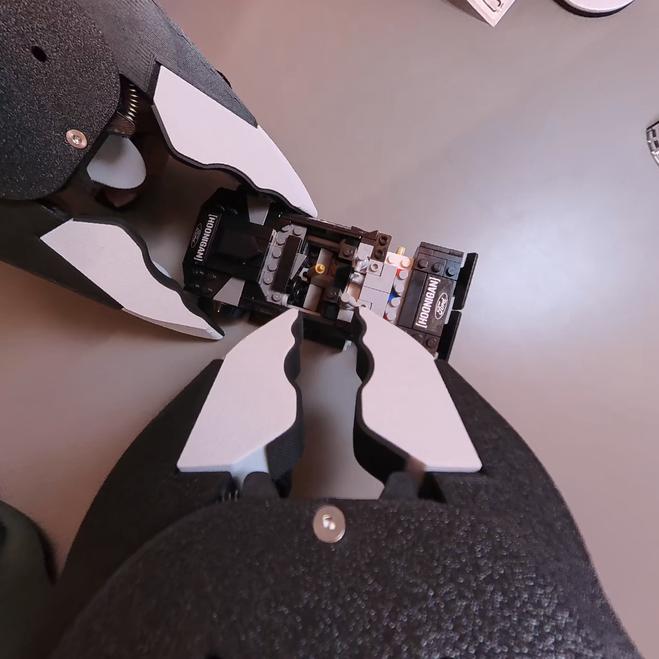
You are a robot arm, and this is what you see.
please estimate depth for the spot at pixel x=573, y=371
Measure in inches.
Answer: About 6.7 inches
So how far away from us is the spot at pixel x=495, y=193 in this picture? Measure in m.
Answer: About 0.179 meters
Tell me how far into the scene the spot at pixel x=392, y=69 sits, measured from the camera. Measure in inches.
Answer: About 7.4 inches
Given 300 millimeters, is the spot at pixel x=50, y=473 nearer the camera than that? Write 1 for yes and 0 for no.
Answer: 1
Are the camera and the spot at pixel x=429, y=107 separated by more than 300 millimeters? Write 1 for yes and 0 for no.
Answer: 0
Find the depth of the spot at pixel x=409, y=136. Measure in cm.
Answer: About 18.5 centimeters
